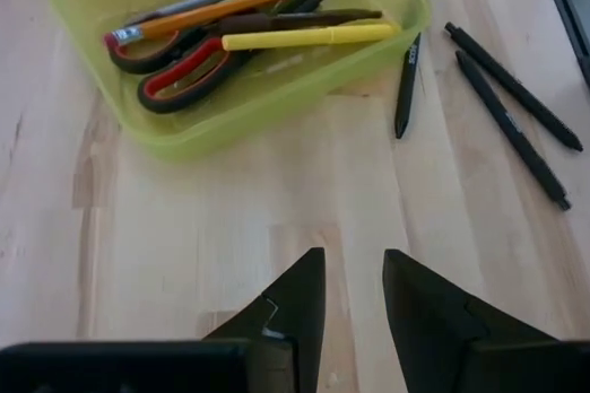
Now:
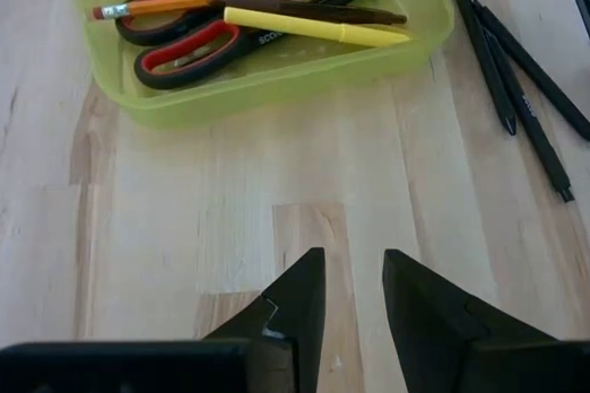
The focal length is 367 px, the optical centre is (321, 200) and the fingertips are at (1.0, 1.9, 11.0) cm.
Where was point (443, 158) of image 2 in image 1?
[433, 173]
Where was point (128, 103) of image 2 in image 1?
[143, 140]
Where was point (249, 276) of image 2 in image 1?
[247, 293]
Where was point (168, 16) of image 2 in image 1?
[166, 40]
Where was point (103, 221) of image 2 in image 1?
[105, 244]
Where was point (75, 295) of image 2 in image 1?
[77, 314]
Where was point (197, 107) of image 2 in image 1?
[203, 140]
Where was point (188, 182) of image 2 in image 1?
[188, 205]
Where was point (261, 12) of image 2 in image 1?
[256, 33]
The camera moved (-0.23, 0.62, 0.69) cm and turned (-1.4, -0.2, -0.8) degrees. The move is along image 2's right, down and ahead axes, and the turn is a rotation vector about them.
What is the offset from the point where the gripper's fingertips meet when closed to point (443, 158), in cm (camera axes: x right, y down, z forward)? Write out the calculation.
Match in image 1: (433, 173)
Lens distortion: small
Without the rotation = (433, 173) rotated by (1.4, 0.2, 0.8) degrees = (435, 166)
Shift in x = 435 - 443 = -8 px, too small to triangulate
Depth by eye ~ 24.8 cm
Right of the camera = (x - centre x) * depth / focal length = (443 - 321) * 24.8 / 367 = 8.2 cm
Down from the camera = (y - centre y) * depth / focal length = (158 - 200) * 24.8 / 367 = -2.8 cm
From the fingertips = (right, down, depth) - fingertips = (8.2, -2.8, 24.8) - (1.0, 1.9, 11.0) = (7.2, -4.7, 13.8) cm
Would closing now pinch that exact spot? no
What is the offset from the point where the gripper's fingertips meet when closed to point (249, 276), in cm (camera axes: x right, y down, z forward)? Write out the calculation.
Match in image 1: (247, 293)
Lens distortion: small
Without the rotation = (247, 293) rotated by (1.4, 0.2, 0.8) degrees = (248, 282)
Shift in y = 282 - 276 = 6 px, too small to triangulate
Depth by eye ~ 20.2 cm
Right of the camera = (x - centre x) * depth / focal length = (249 - 321) * 20.2 / 367 = -4.0 cm
Down from the camera = (y - centre y) * depth / focal length = (276 - 200) * 20.2 / 367 = 4.2 cm
From the fingertips = (right, down, depth) - fingertips = (-4.0, 4.2, 20.2) - (1.0, 1.9, 11.0) = (-5.0, 2.3, 9.2) cm
Would closing now pinch that exact spot? no
